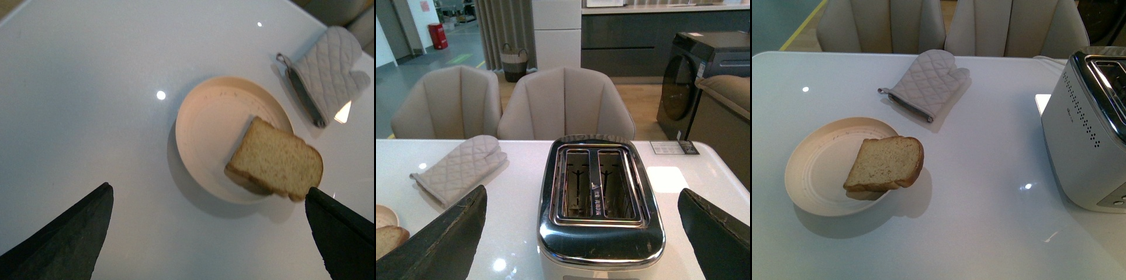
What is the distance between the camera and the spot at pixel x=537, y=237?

266 mm

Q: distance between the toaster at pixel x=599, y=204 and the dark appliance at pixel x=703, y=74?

1582 mm

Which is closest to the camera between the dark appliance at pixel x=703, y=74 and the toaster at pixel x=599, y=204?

The toaster

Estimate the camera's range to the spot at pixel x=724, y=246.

75 mm

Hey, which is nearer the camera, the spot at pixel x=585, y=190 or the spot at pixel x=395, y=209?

The spot at pixel x=585, y=190

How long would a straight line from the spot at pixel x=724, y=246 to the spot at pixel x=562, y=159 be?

314 mm

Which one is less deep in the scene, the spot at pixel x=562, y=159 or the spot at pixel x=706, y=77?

The spot at pixel x=562, y=159

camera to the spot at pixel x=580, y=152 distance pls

400 mm

